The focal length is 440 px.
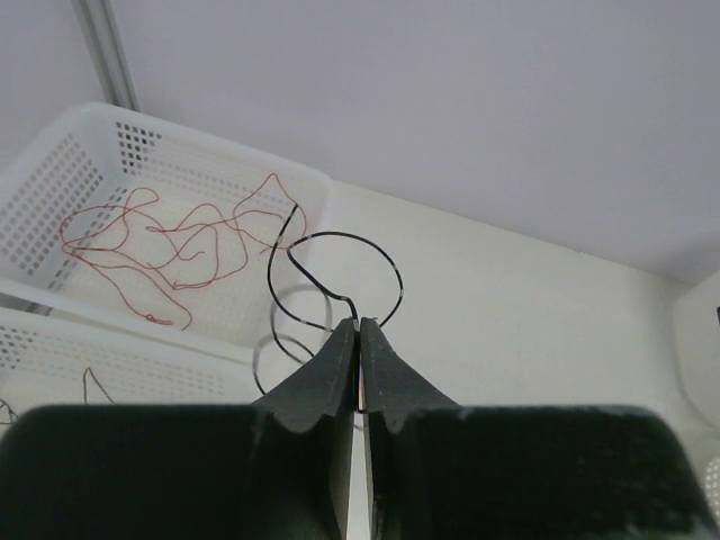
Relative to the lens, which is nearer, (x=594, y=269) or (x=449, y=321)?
(x=449, y=321)

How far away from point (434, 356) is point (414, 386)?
51.5cm

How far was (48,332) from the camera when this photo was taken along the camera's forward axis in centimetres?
42.7

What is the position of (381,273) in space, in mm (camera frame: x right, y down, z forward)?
(51, -12, 635)

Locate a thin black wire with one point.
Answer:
(338, 234)

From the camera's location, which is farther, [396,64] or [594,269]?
[594,269]

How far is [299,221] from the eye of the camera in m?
0.623

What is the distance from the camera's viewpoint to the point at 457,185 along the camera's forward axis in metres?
0.663

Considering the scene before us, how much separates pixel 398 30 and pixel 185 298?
41.0 cm

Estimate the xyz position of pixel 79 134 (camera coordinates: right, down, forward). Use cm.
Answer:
(-34.2, -19.1, 56.2)

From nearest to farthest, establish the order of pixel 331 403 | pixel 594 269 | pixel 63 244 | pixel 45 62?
pixel 331 403 → pixel 45 62 → pixel 63 244 → pixel 594 269

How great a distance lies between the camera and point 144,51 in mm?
579

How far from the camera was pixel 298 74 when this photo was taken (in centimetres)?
56.0

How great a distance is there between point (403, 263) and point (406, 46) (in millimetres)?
290

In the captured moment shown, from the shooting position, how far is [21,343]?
44.8cm

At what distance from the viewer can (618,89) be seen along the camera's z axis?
0.482m

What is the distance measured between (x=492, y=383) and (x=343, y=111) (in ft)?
1.375

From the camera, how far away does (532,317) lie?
643 millimetres
